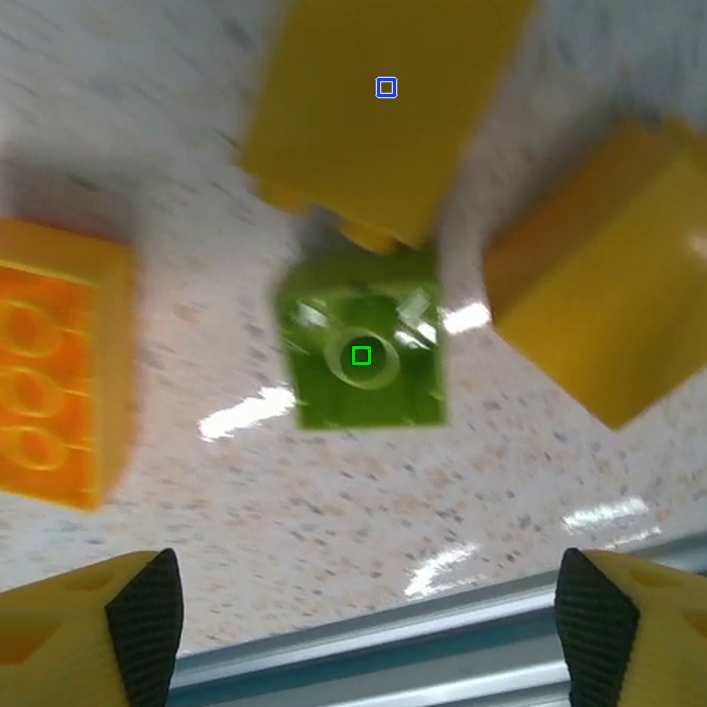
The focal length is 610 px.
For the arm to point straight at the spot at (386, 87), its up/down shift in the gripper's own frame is 69 millimetres up.
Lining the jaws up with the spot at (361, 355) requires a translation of 1 millimetre left and 20 millimetres up.
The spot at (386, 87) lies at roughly 84 millimetres from the camera.
